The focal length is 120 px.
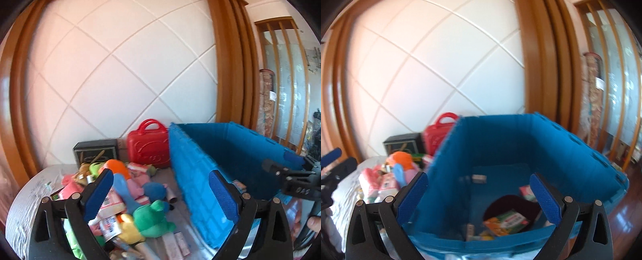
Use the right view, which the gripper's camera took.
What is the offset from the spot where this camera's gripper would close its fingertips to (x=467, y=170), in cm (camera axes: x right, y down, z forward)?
(-5.0, 10.8, 38.6)

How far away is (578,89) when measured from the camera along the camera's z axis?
0.63m

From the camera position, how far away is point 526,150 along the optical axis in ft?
2.13

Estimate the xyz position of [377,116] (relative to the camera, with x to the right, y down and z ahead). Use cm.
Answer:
(-78.4, -15.4, 69.7)

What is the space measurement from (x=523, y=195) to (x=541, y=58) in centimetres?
75.8

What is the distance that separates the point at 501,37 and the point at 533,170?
83.4cm

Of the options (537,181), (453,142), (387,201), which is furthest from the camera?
(453,142)

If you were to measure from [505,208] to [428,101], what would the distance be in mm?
725

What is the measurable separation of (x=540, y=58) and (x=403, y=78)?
2.891 feet

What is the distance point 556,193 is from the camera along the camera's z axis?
0.07 metres

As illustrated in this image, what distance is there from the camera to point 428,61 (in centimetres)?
62.4

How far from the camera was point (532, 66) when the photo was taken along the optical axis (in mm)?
600

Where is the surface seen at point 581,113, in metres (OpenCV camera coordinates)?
(0.800, -0.183, 0.709)

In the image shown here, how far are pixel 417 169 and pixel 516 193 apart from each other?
45.5 cm

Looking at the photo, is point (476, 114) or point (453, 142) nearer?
point (453, 142)

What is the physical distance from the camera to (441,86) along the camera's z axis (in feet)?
2.29

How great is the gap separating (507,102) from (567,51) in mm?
606

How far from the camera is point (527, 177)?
0.57 metres

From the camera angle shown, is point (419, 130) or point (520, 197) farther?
point (419, 130)

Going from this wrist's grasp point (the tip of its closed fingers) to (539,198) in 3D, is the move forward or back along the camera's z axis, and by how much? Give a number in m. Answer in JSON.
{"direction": "back", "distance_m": 0.045}

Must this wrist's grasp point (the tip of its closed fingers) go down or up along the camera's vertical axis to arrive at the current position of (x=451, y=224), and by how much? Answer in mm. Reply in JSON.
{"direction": "down", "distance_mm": 165}

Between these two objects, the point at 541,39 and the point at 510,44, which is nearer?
the point at 541,39

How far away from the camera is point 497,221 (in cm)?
30.2

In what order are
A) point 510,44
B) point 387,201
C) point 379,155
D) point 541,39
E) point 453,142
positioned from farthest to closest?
1. point 379,155
2. point 510,44
3. point 541,39
4. point 453,142
5. point 387,201

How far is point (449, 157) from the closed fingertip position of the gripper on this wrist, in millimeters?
196

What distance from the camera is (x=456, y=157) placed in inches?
14.85

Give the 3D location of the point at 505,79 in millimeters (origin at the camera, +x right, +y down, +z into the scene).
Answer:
(168, -369, 726)
